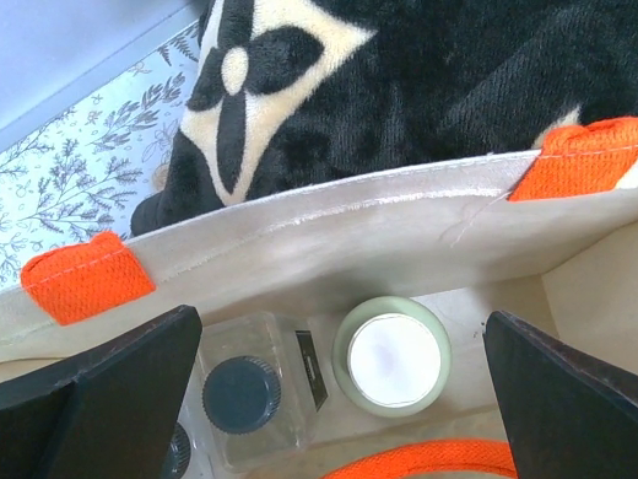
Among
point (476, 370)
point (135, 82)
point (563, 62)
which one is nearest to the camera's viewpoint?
point (563, 62)

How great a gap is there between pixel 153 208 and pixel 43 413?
10.46 inches

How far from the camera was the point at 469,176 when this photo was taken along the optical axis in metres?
0.164

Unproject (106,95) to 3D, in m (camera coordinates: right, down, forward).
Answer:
(-0.200, -0.135, 0.464)

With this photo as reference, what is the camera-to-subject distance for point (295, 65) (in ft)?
0.778

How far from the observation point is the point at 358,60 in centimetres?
22.5

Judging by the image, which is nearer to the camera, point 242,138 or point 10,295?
point 10,295

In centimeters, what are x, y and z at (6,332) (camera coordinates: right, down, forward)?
(-11.6, 3.4, 18.1)

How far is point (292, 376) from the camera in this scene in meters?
0.241

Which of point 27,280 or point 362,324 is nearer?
point 27,280

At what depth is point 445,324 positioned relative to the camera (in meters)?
0.382

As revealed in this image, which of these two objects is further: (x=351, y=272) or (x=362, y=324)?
(x=351, y=272)

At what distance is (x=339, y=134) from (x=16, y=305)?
15.7cm

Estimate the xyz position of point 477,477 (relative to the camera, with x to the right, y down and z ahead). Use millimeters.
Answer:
(93, 139, 266)

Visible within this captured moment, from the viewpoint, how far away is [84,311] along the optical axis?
0.180 metres

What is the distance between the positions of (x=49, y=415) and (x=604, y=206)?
0.220m

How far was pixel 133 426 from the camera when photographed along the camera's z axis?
0.109 m

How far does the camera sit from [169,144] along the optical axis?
44.6 centimetres

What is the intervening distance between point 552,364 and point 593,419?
1.8 cm

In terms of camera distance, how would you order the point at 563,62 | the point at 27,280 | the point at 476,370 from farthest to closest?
1. the point at 476,370
2. the point at 563,62
3. the point at 27,280

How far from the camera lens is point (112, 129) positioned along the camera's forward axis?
0.456m

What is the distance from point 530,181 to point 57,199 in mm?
423

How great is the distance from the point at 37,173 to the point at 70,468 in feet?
1.445
